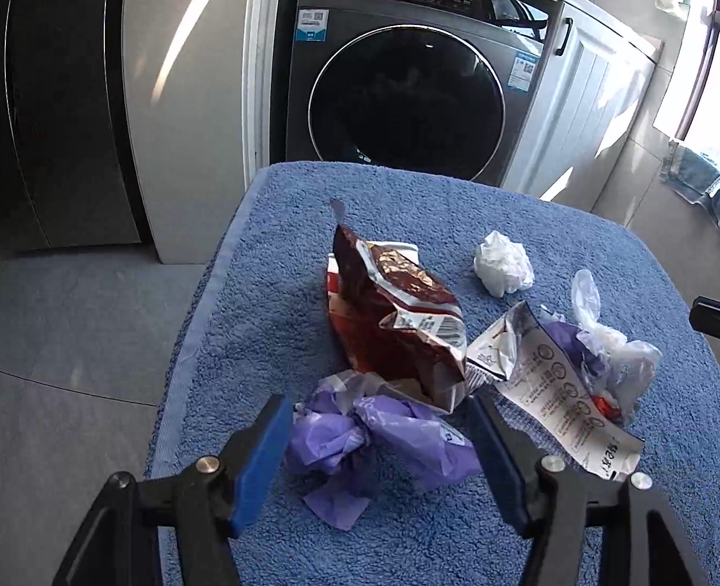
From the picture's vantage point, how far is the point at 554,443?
144mm

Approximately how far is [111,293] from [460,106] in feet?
3.648

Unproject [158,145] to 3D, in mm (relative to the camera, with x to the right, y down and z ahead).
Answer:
(-503, -371, 641)

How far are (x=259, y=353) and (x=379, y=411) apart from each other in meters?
0.097

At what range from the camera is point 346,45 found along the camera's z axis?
1.851 ft

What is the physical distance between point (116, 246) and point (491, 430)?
4.206 ft

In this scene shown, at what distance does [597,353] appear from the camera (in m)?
0.174

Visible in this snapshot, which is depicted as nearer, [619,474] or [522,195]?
[619,474]

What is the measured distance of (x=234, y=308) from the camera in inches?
8.28

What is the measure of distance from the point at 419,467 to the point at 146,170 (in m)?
0.908

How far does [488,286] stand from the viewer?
0.797ft

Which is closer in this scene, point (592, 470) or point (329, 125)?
point (592, 470)

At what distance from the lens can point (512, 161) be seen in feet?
2.702

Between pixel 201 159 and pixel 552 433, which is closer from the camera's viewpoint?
pixel 552 433

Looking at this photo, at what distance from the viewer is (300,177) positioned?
34.6 centimetres

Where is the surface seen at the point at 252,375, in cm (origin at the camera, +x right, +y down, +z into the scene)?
(-6.3, 4.7, 17.9)

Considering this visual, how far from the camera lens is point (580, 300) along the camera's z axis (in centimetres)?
22.1

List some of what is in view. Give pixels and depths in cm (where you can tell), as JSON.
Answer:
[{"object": "dark front-loading washing machine", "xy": [412, 87], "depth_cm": 63.9}, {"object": "white paper ball", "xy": [501, 263], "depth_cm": 23.3}, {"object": "dark red snack bag", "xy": [400, 316], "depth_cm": 13.9}, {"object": "grey door panel", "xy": [66, 113]}, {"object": "crumpled purple bag", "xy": [385, 433], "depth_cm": 11.6}, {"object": "white cabinet", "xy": [598, 97], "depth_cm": 63.7}]
